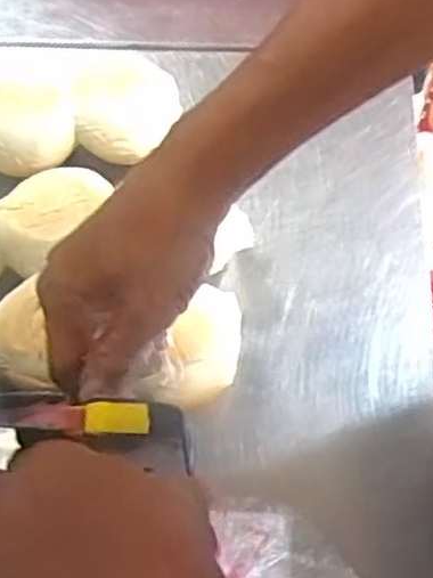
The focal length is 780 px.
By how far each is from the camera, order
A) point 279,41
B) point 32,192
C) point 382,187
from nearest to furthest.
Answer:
1. point 279,41
2. point 32,192
3. point 382,187

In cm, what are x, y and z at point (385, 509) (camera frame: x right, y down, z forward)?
(10.2, 13.4, 47.7)

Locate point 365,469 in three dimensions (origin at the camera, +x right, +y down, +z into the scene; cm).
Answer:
(9.2, 11.1, 48.5)

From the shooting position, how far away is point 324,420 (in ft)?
1.621

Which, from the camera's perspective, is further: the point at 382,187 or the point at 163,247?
the point at 382,187

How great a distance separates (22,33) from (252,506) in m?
0.405

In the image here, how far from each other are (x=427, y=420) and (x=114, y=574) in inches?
11.66

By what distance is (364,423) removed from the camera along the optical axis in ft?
1.618

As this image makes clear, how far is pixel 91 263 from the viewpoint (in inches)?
13.43

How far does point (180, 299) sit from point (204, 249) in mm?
25

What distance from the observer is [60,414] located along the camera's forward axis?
1.132 ft

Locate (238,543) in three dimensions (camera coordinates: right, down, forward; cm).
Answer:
(1.2, 13.9, 42.5)

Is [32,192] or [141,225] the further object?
[32,192]

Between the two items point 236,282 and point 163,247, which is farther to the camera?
point 236,282

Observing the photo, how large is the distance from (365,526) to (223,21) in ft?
1.309

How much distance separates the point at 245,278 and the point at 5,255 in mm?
160

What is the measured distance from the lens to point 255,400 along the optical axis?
1.633ft

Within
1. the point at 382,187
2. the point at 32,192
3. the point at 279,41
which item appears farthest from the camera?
the point at 382,187

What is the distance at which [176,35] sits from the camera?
2.037 feet

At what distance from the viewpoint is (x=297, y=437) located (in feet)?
1.602

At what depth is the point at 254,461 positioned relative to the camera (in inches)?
18.81

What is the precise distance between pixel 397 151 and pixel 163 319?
0.956 feet

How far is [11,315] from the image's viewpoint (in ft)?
1.510
